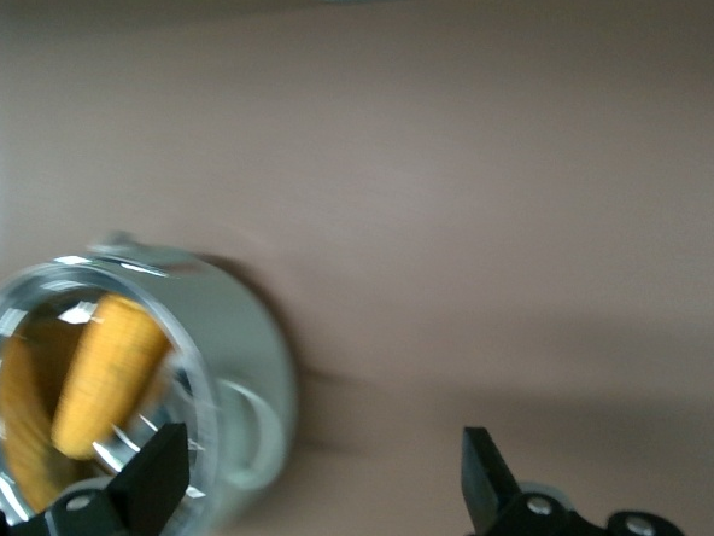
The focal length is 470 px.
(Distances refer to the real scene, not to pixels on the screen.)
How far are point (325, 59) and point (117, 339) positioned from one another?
0.297 meters

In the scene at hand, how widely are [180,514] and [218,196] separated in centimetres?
27.1

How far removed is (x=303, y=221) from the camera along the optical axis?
425 millimetres

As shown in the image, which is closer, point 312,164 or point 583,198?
point 583,198

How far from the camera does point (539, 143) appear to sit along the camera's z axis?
1.200ft

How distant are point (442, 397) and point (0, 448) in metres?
0.364

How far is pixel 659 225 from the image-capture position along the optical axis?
0.345m

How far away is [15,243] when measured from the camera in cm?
52.4

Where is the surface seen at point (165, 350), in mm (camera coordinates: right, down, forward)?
(-168, 73, 410)

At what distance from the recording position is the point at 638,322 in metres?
0.351

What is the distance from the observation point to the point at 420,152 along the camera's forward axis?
39.3cm

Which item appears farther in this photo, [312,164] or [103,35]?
[103,35]

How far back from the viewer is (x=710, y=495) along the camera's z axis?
342mm

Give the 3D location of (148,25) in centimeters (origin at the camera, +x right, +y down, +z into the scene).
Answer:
(-20.9, -24.3, 46.5)

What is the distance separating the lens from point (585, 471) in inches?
14.37

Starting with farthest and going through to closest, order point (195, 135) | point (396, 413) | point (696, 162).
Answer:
point (195, 135), point (396, 413), point (696, 162)

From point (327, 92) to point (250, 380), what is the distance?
25.5cm

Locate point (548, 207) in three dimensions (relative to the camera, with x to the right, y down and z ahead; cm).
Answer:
(15.1, -4.8, 36.6)

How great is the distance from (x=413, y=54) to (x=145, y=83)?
27.2 centimetres

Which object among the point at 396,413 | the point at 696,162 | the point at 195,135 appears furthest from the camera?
the point at 195,135

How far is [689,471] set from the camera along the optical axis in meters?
0.345

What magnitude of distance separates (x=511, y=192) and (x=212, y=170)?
27.6 cm

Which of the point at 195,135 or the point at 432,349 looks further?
the point at 195,135
